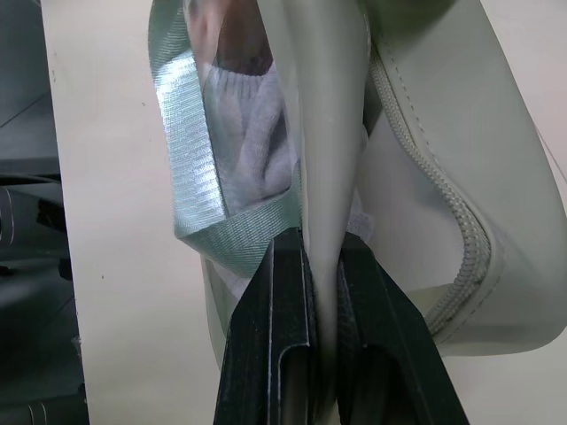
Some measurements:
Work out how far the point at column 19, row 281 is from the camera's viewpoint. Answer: 0.811 m
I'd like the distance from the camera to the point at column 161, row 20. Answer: 0.164 m
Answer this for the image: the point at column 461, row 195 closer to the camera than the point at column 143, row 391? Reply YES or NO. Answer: YES
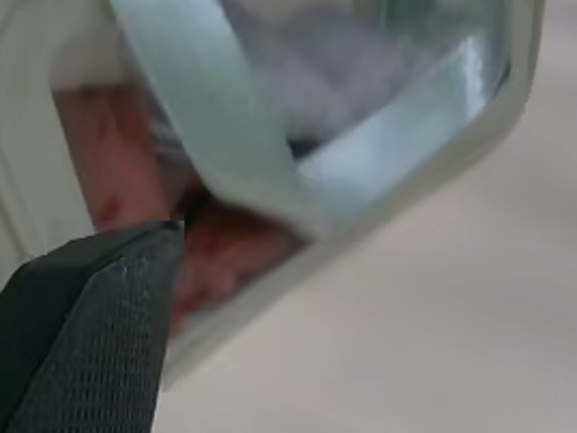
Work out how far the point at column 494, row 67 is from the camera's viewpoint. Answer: 0.311 m
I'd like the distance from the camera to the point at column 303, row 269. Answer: 0.306 m
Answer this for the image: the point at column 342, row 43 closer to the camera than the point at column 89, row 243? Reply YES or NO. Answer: NO
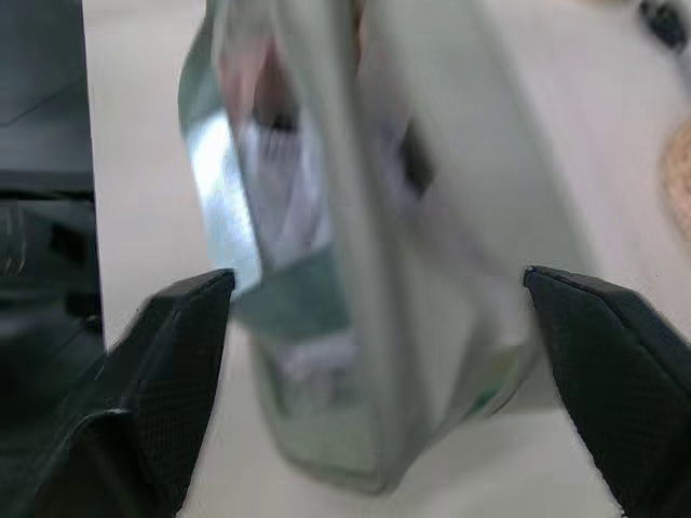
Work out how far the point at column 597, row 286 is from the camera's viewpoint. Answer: 0.080 m
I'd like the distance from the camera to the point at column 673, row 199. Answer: 0.347 m
